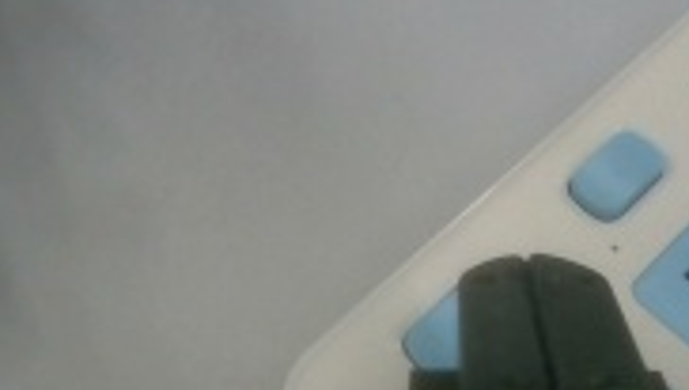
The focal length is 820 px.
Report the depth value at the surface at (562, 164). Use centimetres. Approx. 15.1 centimetres.
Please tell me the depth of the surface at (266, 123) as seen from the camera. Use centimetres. Approx. 19.6 centimetres.
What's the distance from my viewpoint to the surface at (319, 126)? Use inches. Approx. 7.6 inches.
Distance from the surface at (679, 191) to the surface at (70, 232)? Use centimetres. Approx. 12.8 centimetres.
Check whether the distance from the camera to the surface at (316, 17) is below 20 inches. Yes.
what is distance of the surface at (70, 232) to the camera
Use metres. Approx. 0.187 metres.
